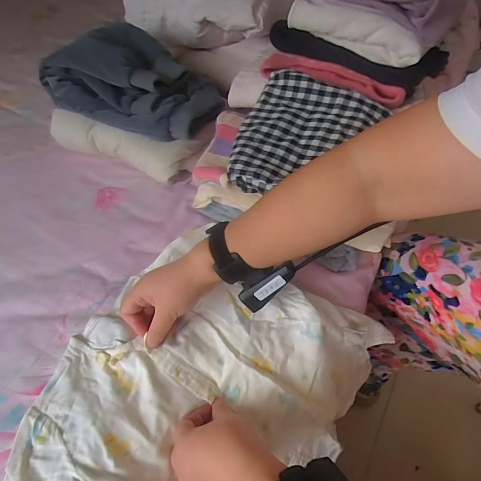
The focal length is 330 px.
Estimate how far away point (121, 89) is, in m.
0.55
